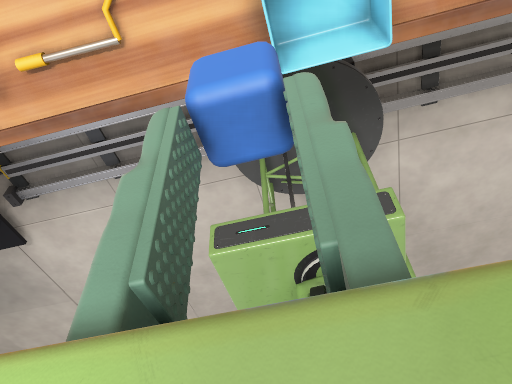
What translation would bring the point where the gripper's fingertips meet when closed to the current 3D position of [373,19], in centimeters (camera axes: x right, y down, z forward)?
(16.2, -19.6, 37.7)

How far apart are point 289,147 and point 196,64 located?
4.6 cm

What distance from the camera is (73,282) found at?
6.847 ft

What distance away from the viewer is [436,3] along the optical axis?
524mm

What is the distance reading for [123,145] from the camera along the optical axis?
4.909ft

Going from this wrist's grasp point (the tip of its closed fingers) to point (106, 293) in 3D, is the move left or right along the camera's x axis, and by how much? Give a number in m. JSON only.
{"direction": "left", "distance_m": 0.022}

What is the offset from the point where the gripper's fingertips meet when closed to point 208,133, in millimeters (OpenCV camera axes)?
(-10, 13, -7)

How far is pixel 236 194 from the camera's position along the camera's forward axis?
172.2 cm

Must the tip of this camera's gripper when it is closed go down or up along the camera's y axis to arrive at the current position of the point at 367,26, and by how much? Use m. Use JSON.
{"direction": "up", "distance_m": 0.187}

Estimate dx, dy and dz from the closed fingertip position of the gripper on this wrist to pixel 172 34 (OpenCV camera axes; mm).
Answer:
(-108, -183, 395)

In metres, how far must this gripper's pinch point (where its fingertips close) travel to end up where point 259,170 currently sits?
1.167

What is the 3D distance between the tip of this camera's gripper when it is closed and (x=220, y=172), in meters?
1.502

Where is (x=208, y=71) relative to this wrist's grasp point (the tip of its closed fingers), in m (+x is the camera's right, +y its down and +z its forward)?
(-0.010, -0.009, -0.007)

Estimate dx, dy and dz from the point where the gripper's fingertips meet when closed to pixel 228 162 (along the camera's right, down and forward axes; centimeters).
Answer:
(-0.4, 2.2, 0.2)

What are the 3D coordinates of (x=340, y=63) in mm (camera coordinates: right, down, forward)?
(233, -355, 1082)

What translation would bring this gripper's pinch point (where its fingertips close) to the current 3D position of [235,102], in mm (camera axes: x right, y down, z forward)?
(-1, 4, -15)

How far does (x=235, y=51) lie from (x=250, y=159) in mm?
40

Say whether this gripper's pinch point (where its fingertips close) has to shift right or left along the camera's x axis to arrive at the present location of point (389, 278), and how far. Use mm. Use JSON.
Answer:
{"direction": "right", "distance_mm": 27}

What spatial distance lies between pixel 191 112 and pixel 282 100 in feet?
0.101

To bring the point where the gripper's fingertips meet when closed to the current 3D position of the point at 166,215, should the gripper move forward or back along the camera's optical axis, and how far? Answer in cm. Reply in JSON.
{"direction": "back", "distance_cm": 4.9}
